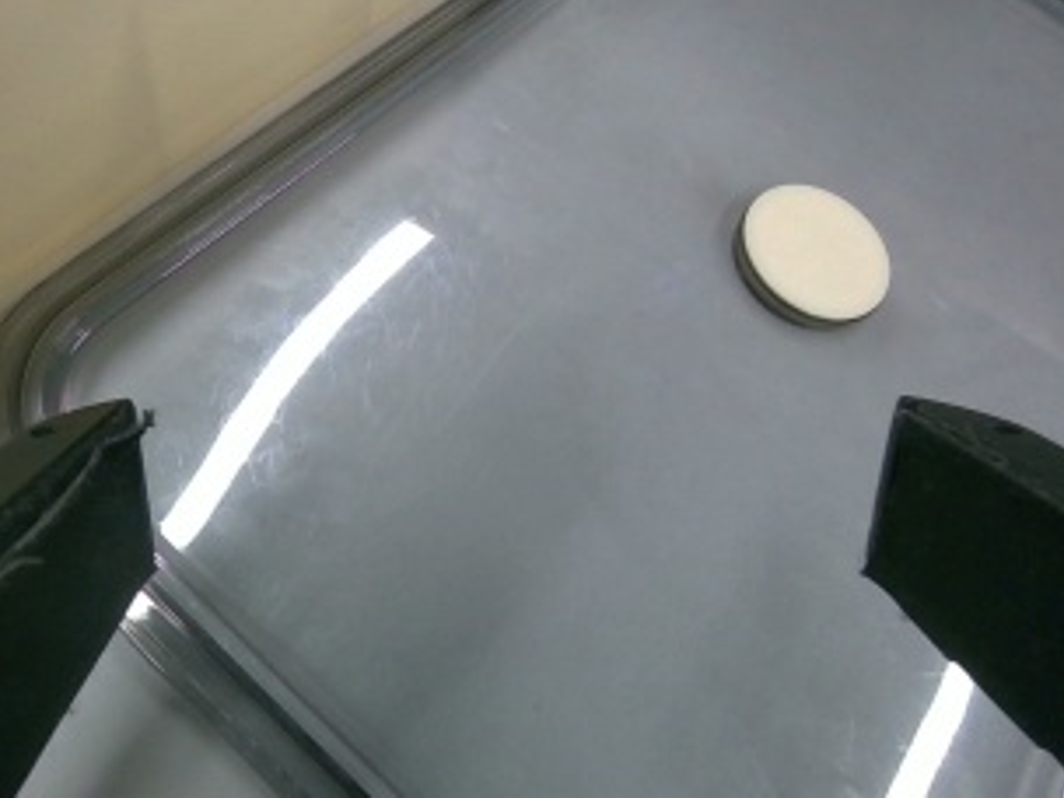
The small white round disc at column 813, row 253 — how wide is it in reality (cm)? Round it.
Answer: Approximately 3 cm
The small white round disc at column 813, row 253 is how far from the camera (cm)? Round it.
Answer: Approximately 17 cm
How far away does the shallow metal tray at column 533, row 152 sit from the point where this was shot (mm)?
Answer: Approximately 172 mm
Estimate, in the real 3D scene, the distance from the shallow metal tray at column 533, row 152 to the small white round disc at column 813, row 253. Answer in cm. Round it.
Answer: Approximately 7 cm
